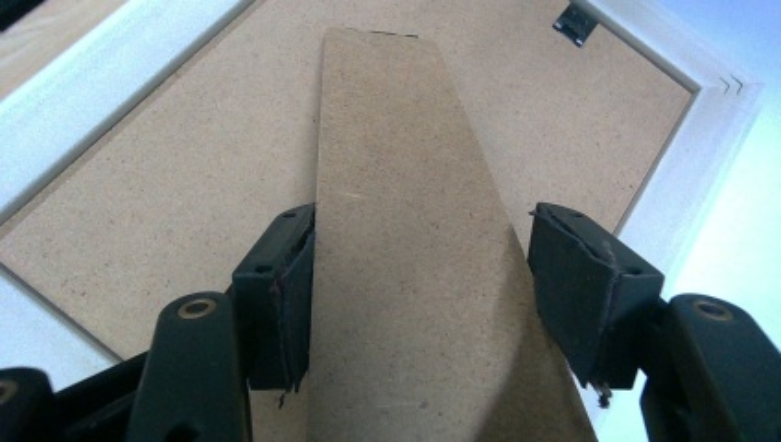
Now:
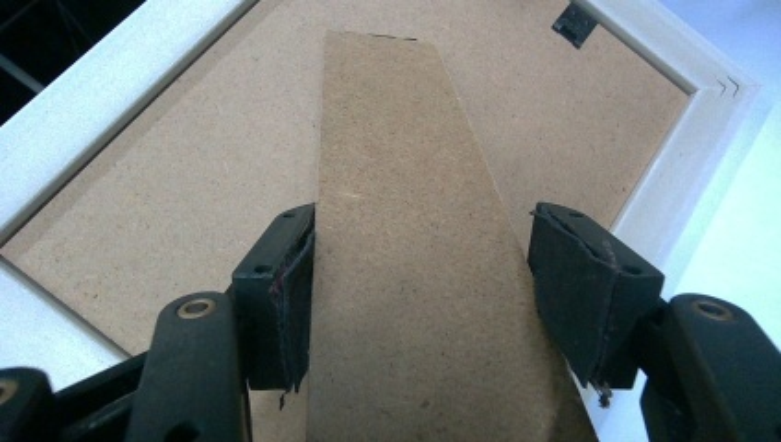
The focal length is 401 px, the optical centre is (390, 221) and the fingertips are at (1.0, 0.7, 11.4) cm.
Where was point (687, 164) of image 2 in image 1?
[695, 161]
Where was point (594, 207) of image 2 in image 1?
[601, 203]
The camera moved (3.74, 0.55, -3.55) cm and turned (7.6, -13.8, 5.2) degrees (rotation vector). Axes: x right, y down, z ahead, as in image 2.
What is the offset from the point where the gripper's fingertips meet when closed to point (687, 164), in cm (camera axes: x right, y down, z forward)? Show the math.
Same point in image 1: (695, 161)
Lens distortion: small
With the camera's turn undone = (695, 161) rotated by (-7.6, 13.8, -5.2) degrees = (871, 167)
Shift in x = 871 − 687 = 184 px
Pixels from centre = 871 − 390 = 481 px
Depth = (focal length × move right − pixels from centre × move ahead) / shift = (401 × 3.74 − 481 × (-3.55)) / 184 = (1499.74 − (-1707.55)) / 184 = 3207.29 / 184 = 17.4 cm
Right of the camera = (x − centre x) × depth / focal length = (687 − 390) × 17.4 / 401 = 12.9 cm
Down from the camera = (y − centre y) × depth / focal length = (164 − 221) × 17.4 / 401 = -2.5 cm
Offset = (right, down, depth) − fingertips = (12.9, -2.5, 17.4) − (1.0, 0.7, 11.4) = (11.9, -3.2, 6.0) cm
Between the fingers? no
